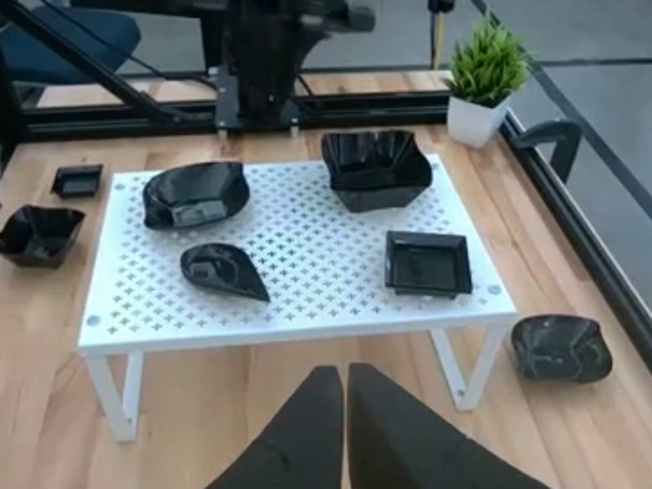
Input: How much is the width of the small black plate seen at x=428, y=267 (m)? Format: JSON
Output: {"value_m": 0.062}
